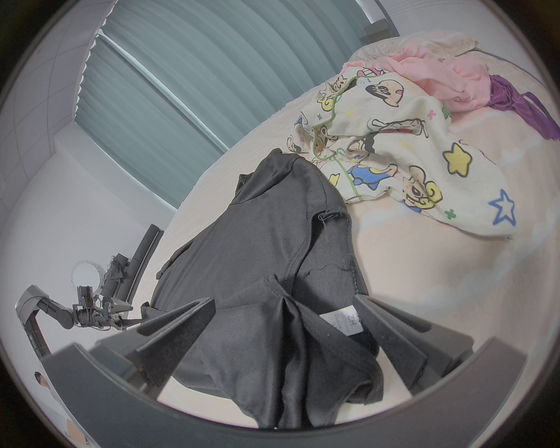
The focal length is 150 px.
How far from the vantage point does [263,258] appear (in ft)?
0.574

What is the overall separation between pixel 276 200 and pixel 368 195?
0.428ft

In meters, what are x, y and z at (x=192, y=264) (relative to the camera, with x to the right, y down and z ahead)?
(-0.191, 0.088, 0.295)

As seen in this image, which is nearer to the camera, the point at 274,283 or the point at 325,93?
the point at 274,283

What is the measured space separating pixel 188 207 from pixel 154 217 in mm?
1908

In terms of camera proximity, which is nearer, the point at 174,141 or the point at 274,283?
the point at 274,283

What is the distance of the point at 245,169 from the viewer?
455 mm

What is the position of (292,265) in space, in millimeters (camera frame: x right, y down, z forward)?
(13, 40, 143)

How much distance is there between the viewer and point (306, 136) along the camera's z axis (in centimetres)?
23.8

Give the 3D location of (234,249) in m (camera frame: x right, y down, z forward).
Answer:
(-0.068, 0.038, 0.221)

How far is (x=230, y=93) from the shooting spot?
1.064 metres

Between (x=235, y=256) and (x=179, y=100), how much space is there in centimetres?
180.7

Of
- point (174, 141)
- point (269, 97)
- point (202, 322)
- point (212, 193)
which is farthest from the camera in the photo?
point (174, 141)

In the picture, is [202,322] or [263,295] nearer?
[202,322]

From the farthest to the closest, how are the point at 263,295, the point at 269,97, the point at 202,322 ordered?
the point at 269,97 > the point at 263,295 > the point at 202,322

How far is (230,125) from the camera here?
130.7 cm

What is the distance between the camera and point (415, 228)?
3.66 inches

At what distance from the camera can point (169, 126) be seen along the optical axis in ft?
4.157

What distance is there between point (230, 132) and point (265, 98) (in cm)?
49.3

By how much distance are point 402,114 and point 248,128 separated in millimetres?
1567

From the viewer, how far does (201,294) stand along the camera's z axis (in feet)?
0.698

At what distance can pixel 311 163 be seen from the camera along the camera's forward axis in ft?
0.643

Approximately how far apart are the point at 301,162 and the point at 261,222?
0.342 feet
